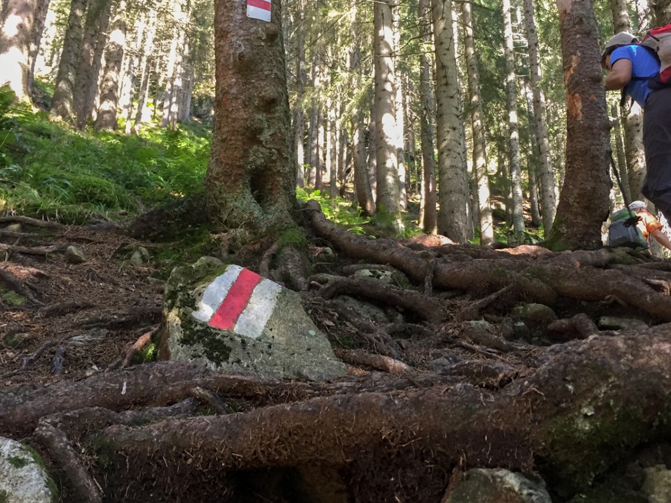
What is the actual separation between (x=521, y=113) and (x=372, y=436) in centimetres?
2407

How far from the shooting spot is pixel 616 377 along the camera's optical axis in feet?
5.64

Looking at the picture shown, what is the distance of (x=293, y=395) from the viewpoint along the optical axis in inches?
92.1

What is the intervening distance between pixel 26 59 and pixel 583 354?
43.0 ft

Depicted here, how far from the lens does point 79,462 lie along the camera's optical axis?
2.02 metres

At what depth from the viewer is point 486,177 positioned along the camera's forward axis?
58.7ft

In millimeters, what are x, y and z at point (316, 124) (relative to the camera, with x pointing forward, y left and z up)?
(26214, 810, 5714)

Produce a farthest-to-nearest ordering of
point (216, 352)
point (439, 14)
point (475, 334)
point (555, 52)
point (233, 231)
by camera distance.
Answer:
point (555, 52), point (439, 14), point (233, 231), point (475, 334), point (216, 352)

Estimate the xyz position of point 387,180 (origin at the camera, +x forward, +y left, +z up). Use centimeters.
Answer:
(1108, -100, 136)

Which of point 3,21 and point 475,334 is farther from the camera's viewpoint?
point 3,21

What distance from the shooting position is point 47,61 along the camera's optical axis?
5245 centimetres

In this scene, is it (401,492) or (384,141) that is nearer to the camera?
(401,492)

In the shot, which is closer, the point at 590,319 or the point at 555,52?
the point at 590,319

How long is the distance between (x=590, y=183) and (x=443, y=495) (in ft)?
16.1

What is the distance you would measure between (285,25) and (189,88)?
67.9 feet

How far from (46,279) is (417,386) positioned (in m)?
3.67

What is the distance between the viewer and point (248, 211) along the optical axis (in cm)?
513

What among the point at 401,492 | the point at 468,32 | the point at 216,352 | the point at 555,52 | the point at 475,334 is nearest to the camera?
the point at 401,492

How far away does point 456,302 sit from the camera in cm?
454

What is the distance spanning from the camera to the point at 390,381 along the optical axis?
2303 mm

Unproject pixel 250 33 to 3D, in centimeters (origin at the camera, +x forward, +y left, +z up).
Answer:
(541, 78, 201)

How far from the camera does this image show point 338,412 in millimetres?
1915

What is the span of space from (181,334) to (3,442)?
1214mm
